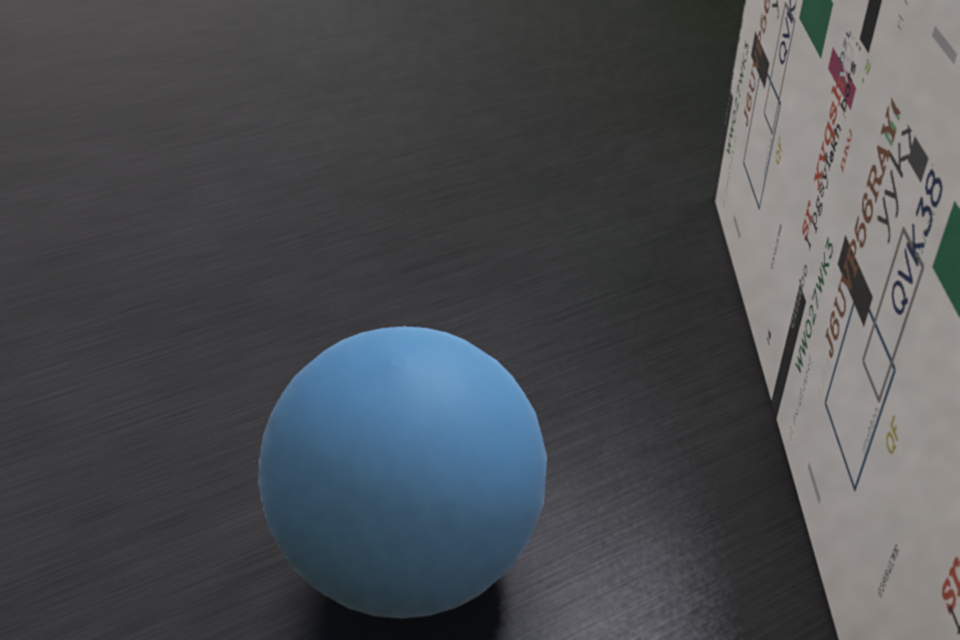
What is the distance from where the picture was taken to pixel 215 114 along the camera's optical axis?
17.93 inches

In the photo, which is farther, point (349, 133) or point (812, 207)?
point (349, 133)

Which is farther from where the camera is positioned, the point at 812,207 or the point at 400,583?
the point at 812,207

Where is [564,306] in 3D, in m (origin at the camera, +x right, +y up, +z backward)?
(0.028, 0.004, -0.351)

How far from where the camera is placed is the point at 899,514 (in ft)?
0.703

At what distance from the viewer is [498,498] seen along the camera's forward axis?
0.728 feet

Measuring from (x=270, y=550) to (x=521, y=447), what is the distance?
0.081 metres

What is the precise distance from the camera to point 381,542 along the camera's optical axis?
0.215 meters

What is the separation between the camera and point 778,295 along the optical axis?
12.18 inches

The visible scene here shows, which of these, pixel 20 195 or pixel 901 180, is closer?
pixel 901 180

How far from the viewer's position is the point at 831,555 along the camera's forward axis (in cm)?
25.6

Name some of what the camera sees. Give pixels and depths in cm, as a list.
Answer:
- ball [402, 472]: 21.4 cm

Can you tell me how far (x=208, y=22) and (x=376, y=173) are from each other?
176 millimetres

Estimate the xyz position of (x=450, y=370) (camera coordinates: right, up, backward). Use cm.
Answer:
(-0.6, -1.1, -22.7)

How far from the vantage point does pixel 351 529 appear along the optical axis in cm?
21.6

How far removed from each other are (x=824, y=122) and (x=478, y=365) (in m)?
0.113

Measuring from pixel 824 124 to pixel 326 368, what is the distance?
0.462 feet

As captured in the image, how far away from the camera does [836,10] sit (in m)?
0.261
